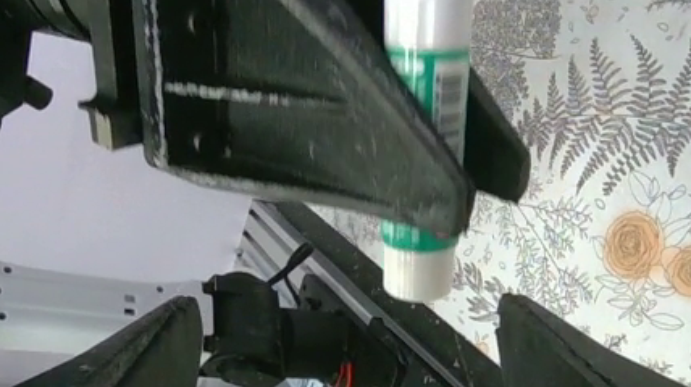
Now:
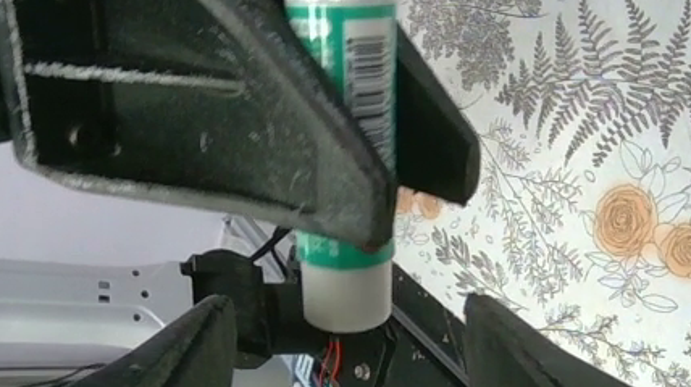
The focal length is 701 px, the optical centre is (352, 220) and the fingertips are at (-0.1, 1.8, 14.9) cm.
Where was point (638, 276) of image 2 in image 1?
[646, 297]
